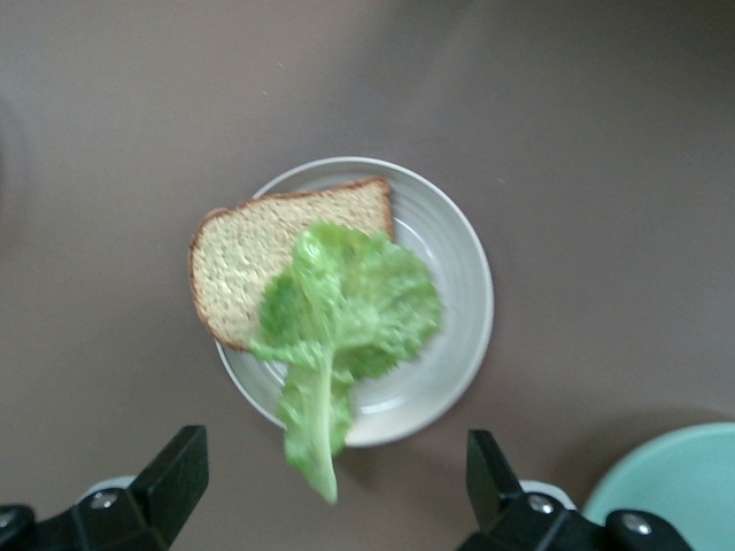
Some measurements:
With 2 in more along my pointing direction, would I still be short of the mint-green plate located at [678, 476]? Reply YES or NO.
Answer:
YES
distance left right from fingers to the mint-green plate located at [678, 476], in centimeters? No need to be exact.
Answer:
Right 21 cm
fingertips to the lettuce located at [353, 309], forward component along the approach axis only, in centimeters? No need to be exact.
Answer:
13 cm
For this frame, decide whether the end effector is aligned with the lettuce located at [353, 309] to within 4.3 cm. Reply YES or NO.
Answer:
YES
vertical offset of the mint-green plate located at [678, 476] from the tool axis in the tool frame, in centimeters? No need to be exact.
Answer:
Down 8 cm
